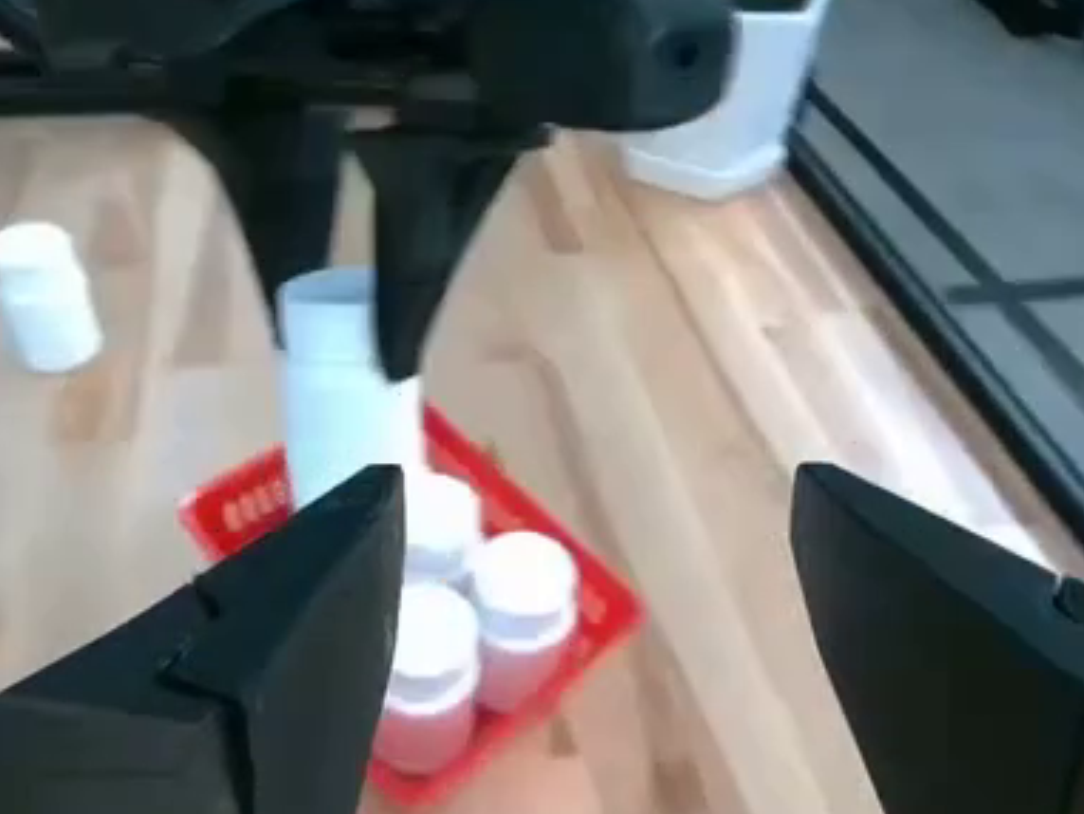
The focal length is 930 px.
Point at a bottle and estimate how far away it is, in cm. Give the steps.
Location: (522, 573)
Edges: (482, 621), (576, 621)
Span in the image = 576 − 482 = 94 px
Real span ≈ 3.3 cm
Distance from the camera = focal length × real span ÷ span in the image = 930 × 3.3 ÷ 94 = 32.6 cm
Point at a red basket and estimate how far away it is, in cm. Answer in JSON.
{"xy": [237, 508], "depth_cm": 37.5}
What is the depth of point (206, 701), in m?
0.06
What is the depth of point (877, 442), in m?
0.50
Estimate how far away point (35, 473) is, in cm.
43.3
